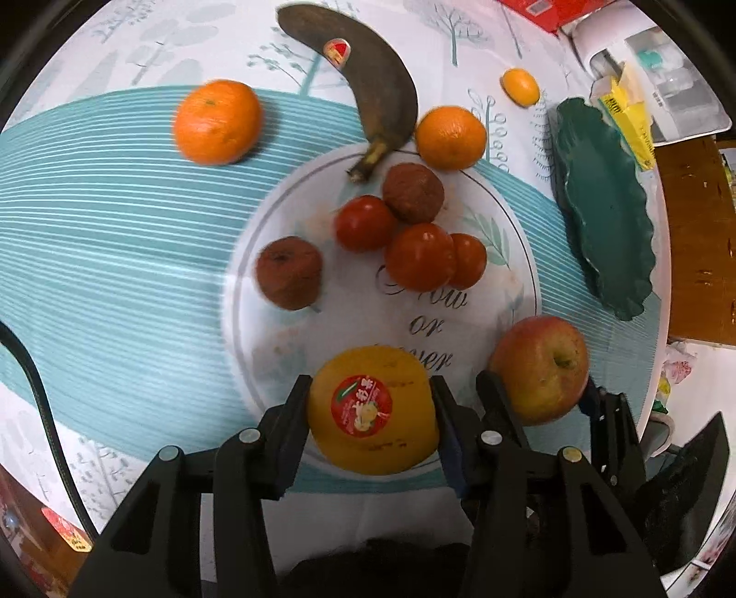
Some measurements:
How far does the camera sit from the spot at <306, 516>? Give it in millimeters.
143mm

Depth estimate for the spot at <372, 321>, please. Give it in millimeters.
146mm

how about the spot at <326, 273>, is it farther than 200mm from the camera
No

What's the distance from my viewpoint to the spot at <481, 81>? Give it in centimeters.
15.9cm

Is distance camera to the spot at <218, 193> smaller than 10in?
Yes

